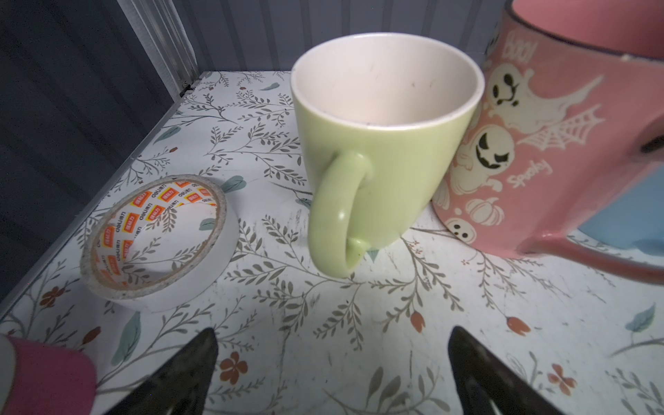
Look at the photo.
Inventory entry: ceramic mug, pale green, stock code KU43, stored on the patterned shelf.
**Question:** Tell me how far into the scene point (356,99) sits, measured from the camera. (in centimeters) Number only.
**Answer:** 13.7

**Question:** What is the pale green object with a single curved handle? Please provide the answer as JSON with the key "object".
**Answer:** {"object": "mug"}

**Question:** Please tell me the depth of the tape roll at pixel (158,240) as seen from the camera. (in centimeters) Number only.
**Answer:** 17.7

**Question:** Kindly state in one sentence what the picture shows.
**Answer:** The picture shows a green mug, a decorated pink mug and a roll of tape on a white surface with a botanical pattern, viewed from a gripper-mounted camera.

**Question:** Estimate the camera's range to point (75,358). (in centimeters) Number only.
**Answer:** 12.5

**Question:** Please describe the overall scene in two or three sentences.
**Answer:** A pale green mug stands on a white surface patterned with leaves and small flowers, beside a pink mug decorated with ghosts, a pumpkin and a spider web. A roll of tape lies to the left, and parts of a pink object and a blue object are visible near the edges. Dark ridged panels rise behind the surface, and two dark, blurred gripper tips appear at the bottom of the view.

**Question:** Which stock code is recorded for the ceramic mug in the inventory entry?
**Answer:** The recorded stock code is KU43.

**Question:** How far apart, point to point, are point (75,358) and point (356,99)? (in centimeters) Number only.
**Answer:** 20.4

